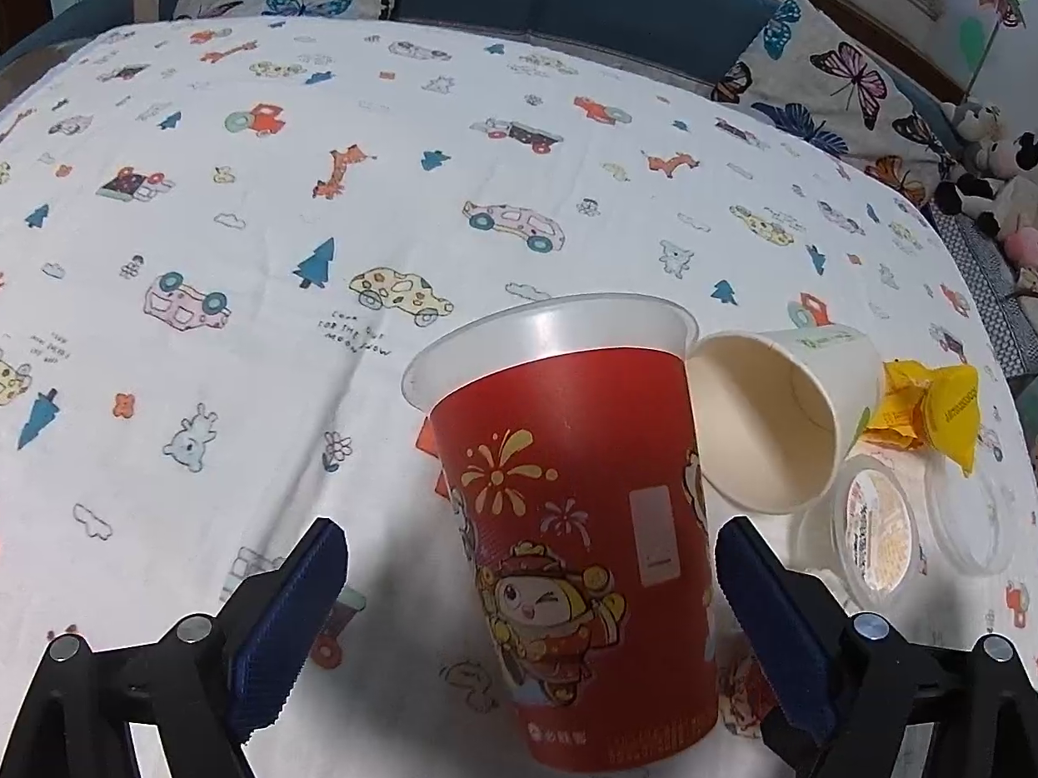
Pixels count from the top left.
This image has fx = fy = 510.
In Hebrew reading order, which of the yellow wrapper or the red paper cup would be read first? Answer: the yellow wrapper
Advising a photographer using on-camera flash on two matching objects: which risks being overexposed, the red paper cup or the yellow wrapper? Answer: the red paper cup
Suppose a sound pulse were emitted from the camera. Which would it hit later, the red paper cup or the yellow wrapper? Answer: the yellow wrapper
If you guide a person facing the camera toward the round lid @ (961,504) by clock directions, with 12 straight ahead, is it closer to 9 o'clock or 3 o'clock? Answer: 9 o'clock
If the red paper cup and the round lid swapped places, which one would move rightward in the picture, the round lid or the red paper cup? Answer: the red paper cup
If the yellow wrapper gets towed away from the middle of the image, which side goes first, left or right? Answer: right
